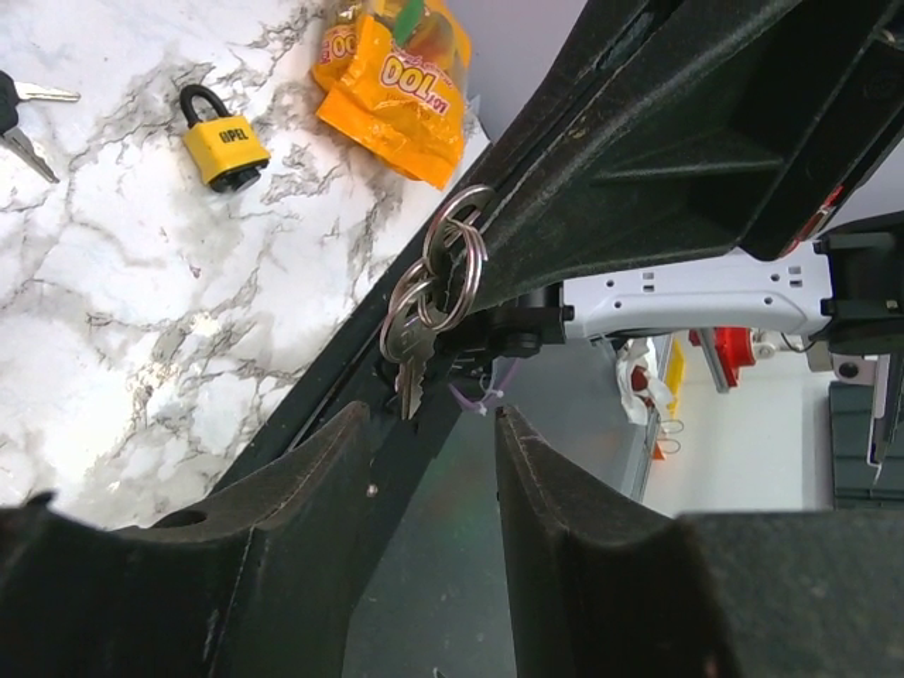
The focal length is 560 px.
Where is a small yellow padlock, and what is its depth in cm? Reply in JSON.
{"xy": [223, 147], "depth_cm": 36.3}
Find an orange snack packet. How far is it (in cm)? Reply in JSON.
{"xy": [397, 99], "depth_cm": 46.1}
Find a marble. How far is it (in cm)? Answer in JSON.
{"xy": [167, 307], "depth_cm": 35.1}
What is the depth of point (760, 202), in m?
0.127
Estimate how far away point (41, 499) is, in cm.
28.8
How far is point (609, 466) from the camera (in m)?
0.837
